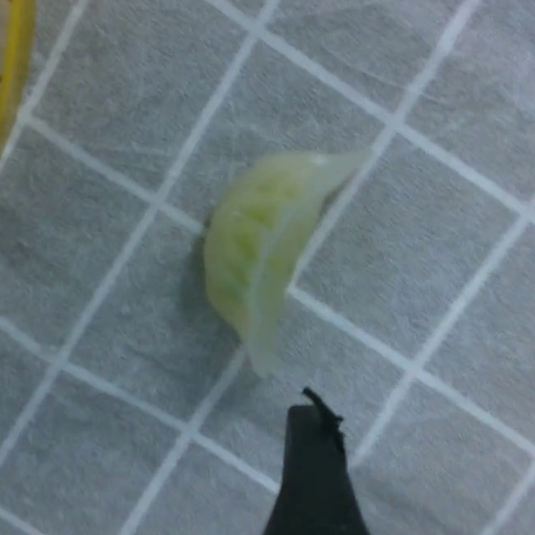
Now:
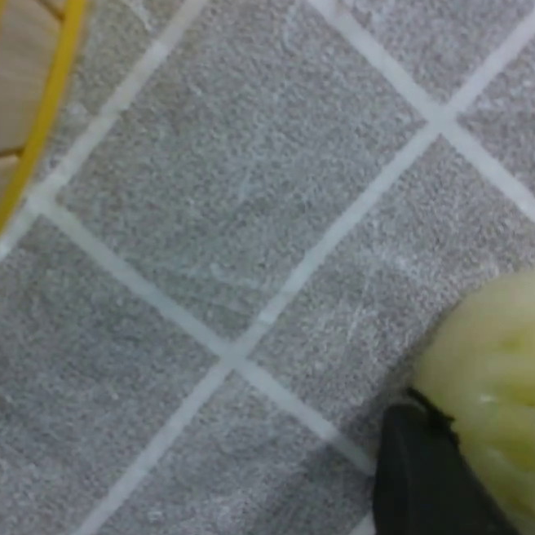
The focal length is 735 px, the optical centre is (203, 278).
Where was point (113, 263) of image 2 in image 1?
[73, 151]
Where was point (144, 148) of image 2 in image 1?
[80, 78]
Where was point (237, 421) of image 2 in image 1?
[166, 243]
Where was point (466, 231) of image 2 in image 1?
[291, 100]
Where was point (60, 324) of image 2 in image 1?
[47, 193]
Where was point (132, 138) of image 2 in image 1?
[71, 68]
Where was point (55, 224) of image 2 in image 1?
[34, 129]
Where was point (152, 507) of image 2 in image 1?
[122, 301]
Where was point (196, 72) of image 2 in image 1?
[103, 26]
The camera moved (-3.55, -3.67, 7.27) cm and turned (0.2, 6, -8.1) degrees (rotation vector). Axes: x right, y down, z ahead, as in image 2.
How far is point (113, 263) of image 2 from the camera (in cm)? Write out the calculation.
Same point in image 1: (73, 151)
Lens distortion: small
Without the rotation = (73, 151) rotated by (-0.2, -6, 8.1) degrees = (12, 128)
Disparity in y = 128 - 263 = -135 px
Pixels from centre = 128 - 278 = -150 px
Depth = (focal length * move down - pixels from centre * move ahead) / disparity = (735 * (-3.67) - (-150) * 7.27) / (-135) = (-2697.45 - (-1090.5)) / (-135) = -1606.95 / (-135) = 11.9 cm
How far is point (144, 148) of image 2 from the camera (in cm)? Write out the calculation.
Same point in image 1: (80, 78)
Lens distortion: small
Without the rotation = (80, 78) rotated by (-0.2, -6, 8.1) degrees = (30, 55)
Disparity in x = 30 - 144 = -114 px
Pixels from centre = 30 - 203 = -173 px
Depth = (focal length * move right - pixels from centre * move ahead) / disparity = (735 * (-3.55) - (-173) * 7.27) / (-114) = (-2609.25 - (-1257.71)) / (-114) = -1351.54 / (-114) = 11.9 cm
